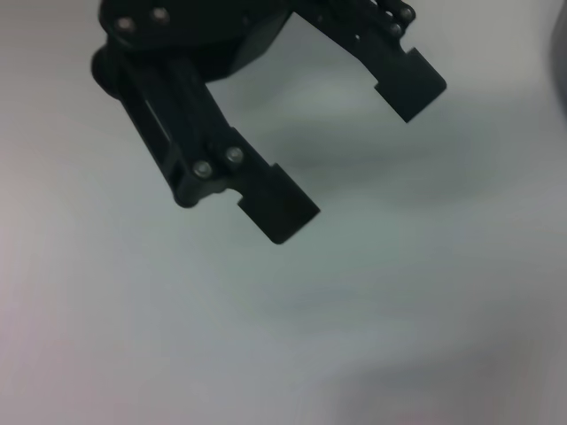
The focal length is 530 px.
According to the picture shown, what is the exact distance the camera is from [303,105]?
274mm

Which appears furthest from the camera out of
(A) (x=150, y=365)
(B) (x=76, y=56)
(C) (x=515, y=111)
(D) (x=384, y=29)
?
(B) (x=76, y=56)

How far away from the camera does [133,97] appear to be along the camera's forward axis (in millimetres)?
140

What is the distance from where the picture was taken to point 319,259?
23.4cm

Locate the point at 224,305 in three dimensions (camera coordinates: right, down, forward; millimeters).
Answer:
(-27, 38, 227)

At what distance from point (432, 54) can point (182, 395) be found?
208 millimetres

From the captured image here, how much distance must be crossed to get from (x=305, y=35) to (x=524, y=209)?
0.15 meters

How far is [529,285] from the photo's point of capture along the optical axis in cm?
22.3

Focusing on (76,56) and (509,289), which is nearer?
(509,289)

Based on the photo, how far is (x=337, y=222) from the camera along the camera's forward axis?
242 millimetres

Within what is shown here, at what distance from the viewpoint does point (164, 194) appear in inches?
10.05

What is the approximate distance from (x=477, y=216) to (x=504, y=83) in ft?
0.26

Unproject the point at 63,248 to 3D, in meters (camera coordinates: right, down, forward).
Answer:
(-0.102, 0.015, 0.246)

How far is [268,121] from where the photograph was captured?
27.1 cm

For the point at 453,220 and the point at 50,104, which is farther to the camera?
the point at 50,104

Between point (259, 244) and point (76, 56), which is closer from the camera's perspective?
point (259, 244)

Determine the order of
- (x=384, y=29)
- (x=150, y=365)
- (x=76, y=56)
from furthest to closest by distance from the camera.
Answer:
(x=76, y=56) > (x=150, y=365) > (x=384, y=29)

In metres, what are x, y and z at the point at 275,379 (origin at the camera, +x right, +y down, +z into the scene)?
(-0.005, 0.065, 0.212)

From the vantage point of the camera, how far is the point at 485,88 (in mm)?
271

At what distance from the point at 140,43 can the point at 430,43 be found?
0.20 meters

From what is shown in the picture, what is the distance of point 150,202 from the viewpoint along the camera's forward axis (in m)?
0.25

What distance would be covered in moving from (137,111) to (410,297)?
0.14m

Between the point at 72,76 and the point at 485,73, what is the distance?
21.9cm
